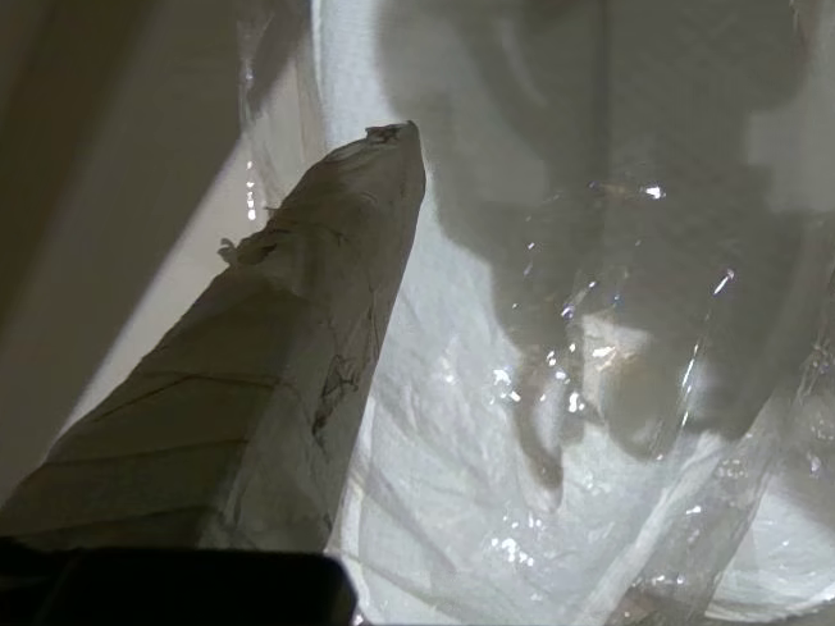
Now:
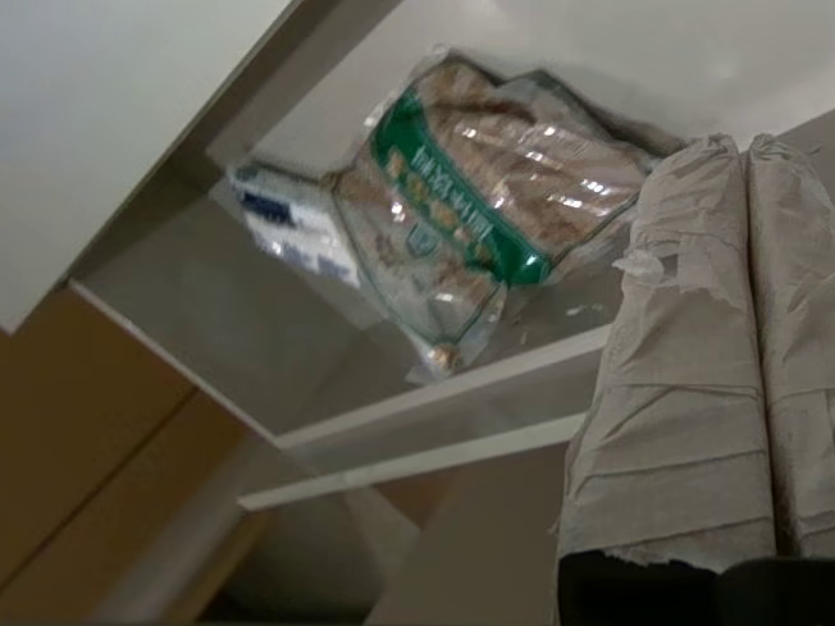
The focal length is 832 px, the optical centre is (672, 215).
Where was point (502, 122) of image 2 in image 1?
out of view
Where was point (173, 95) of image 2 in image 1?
out of view
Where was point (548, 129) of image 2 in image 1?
out of view
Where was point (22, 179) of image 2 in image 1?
out of view
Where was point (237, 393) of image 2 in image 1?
out of view
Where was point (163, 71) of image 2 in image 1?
out of view
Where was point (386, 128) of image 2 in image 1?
out of view
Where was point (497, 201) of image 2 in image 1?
out of view
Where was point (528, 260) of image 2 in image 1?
out of view
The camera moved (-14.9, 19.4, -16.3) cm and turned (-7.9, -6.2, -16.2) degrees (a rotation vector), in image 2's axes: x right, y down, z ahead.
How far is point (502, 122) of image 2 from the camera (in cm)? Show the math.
In image 1: out of view, so can't triangulate
Depth by eye ~ 58.8 cm
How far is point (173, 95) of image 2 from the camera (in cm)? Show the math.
In image 1: out of view, so can't triangulate
Depth by eye ~ 45.0 cm
